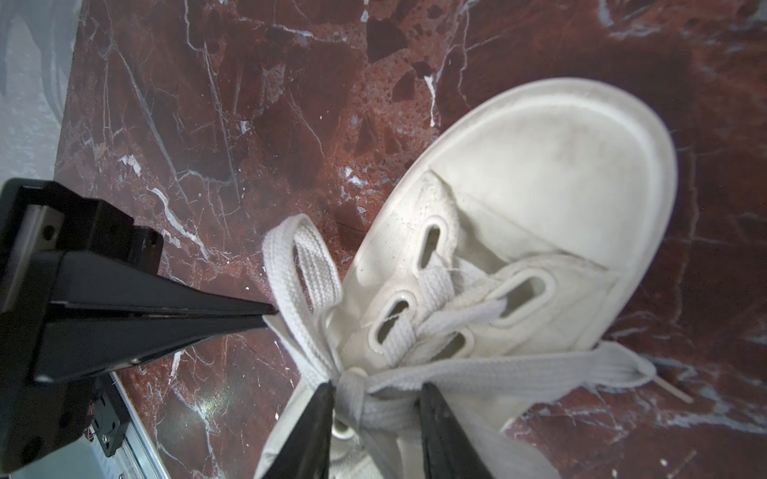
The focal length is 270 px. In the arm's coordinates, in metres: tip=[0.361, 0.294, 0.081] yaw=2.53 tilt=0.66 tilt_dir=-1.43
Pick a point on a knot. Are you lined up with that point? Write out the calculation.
Knot: at (350, 388)
Spot straight below the gripper: (370, 395)
Error right in the image ~ -0.005 m
Error up in the image ~ 0.004 m
Image right, in the arm's axes = (cos(yaw), sin(yaw)) = (cos(2.53), sin(2.53)) = (-0.819, 0.574)
Image up, in the arm's axes = (-sin(yaw), cos(yaw)) = (-0.574, -0.819)
Move = error right * image right + error up * image up = -0.005 * (-0.819, 0.574) + 0.004 * (-0.574, -0.819) = (0.002, -0.006) m
New position = tip + move = (0.361, 0.294) + (0.002, -0.006) = (0.363, 0.288) m
Distance to move = sqrt(0.002**2 + (-0.006)**2) = 0.006 m
Lined up (within 0.02 m)? 0.006 < 0.02, so yes
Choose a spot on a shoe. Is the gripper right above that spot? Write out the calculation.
Shoe: at (507, 252)
Spot straight below the gripper: (370, 395)
Error right in the image ~ 0.042 m
Error up in the image ~ 0.046 m
Image right, in the arm's axes = (cos(yaw), sin(yaw)) = (cos(2.53), sin(2.53)) = (-0.819, 0.574)
Image up, in the arm's axes = (-sin(yaw), cos(yaw)) = (-0.574, -0.819)
Move = error right * image right + error up * image up = 0.042 * (-0.819, 0.574) + 0.046 * (-0.574, -0.819) = (-0.061, -0.014) m
New position = tip + move = (0.361, 0.294) + (-0.061, -0.014) = (0.300, 0.280) m
Distance to move = sqrt((-0.061)**2 + (-0.014)**2) = 0.063 m
Lined up (within 0.02 m)? 0.063 >= 0.02, so no
